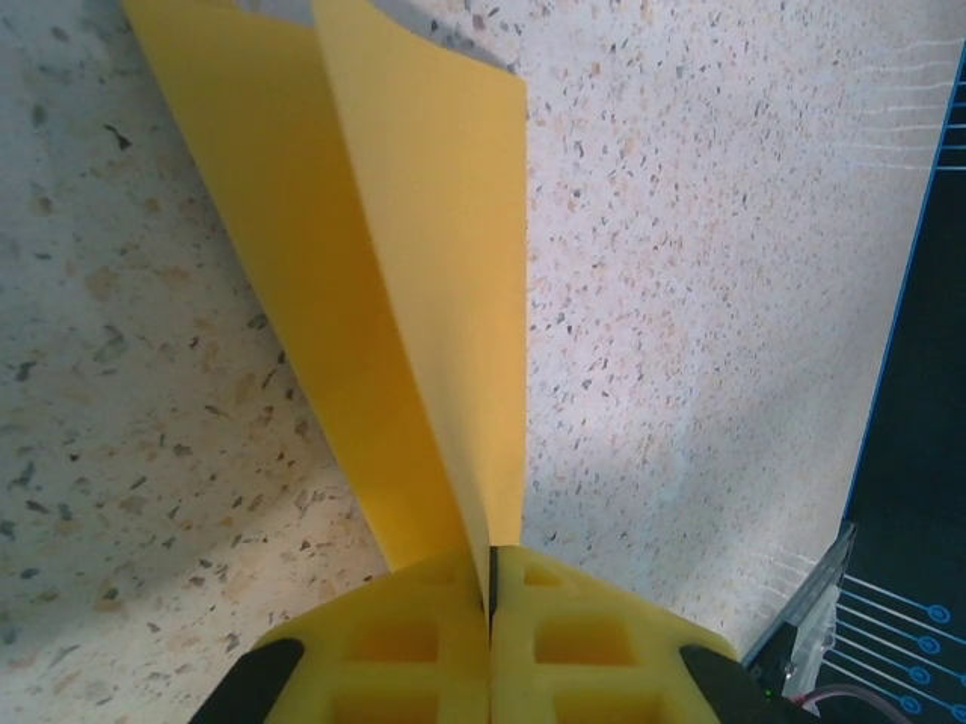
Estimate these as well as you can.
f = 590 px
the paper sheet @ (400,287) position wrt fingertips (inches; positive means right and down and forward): -0.7, -1.4, +1.3
